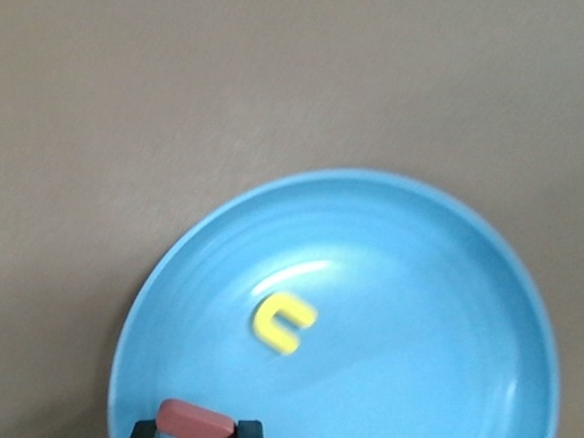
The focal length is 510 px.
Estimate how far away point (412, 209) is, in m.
0.228
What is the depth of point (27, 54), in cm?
22.4
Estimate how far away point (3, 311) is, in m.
0.223
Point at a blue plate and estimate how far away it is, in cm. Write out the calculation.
Position in the image: (416, 396)
Endpoints: (143, 286), (557, 399)
Apparent span = sqrt((557 - 143)^2 + (399 - 286)^2) = 429 px
Actual span: about 18.7 cm
Distance = focal length * actual span / apparent span = 510 * 18.7 / 429 = 22.2 cm
